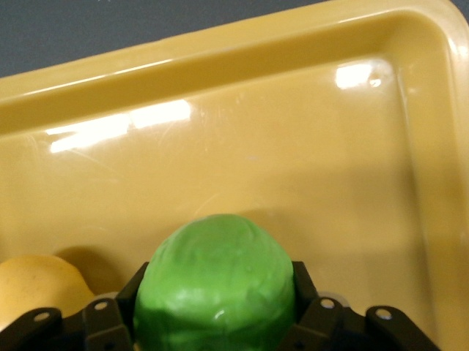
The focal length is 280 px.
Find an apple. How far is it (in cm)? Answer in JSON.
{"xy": [216, 281], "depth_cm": 10.7}
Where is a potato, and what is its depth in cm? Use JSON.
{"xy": [37, 289], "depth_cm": 14.3}
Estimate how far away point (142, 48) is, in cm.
15.1
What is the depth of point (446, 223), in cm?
16.2
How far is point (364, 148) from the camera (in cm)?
17.2
